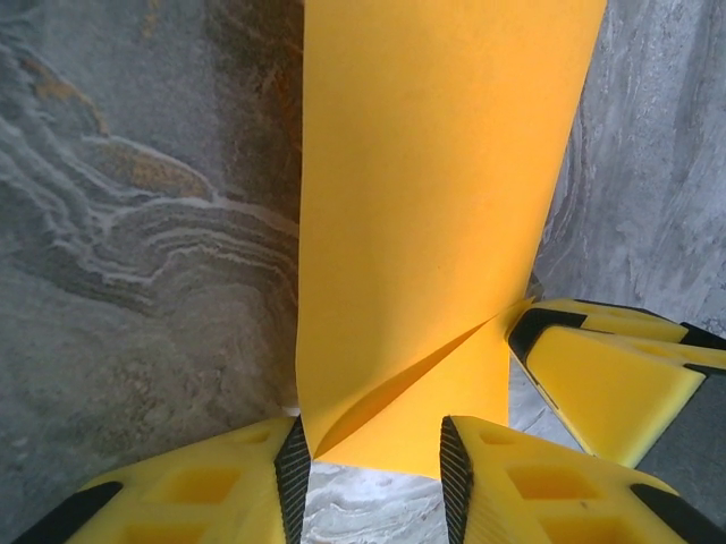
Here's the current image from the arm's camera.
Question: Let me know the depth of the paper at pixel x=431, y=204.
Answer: 0.097m

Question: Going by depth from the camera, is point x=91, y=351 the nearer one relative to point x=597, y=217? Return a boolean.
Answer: true

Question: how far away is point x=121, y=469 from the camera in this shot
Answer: 0.067m

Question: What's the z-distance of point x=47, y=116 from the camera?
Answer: 0.048m

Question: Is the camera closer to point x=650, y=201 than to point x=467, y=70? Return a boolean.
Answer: false

